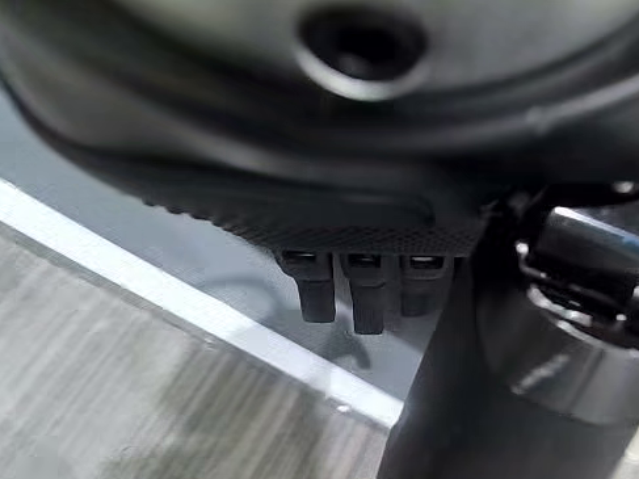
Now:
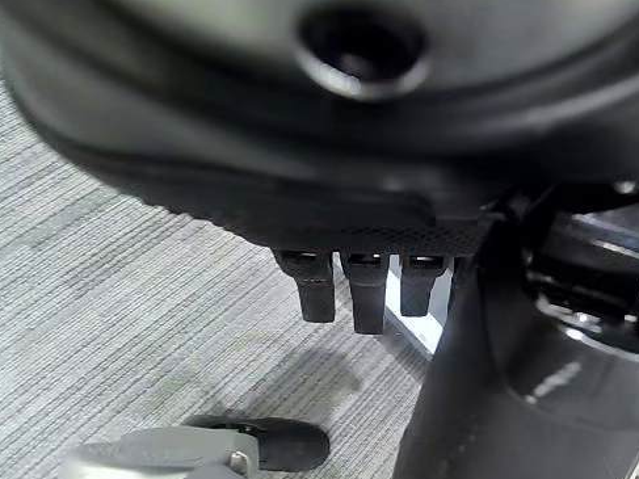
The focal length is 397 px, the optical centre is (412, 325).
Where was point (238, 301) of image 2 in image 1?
[97, 385]
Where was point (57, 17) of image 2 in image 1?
on the gripper
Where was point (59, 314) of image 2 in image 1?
out of view
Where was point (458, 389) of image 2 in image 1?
on the gripper
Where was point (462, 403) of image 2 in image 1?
on the gripper
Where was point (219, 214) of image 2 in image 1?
on the gripper
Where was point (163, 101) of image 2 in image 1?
on the gripper
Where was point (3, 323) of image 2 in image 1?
out of view
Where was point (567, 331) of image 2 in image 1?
moved
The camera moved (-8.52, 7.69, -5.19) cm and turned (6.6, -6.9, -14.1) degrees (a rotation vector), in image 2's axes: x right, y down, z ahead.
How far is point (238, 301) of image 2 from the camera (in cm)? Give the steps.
In image 1: (97, 385)
Lens distortion: small
With the camera's turn undone = (97, 385) rotated by (-6.6, 6.9, 14.1) degrees = (155, 357)
Disparity in x = 155 − 238 = -83 px
Pixels from centre = 155 − 412 = -257 px
Depth = (focal length × move right − pixels from centre × move ahead) ÷ disparity = (397 × (-8.52) − (-257) × (-5.19)) ÷ (-83) = (-3382.44 − 1333.83) ÷ (-83) = -4716.27 ÷ (-83) = 56.8 cm
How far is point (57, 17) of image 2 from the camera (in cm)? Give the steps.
In image 1: it moves with the camera, so can't triangulate
Depth by eye ≈ 4.6 cm
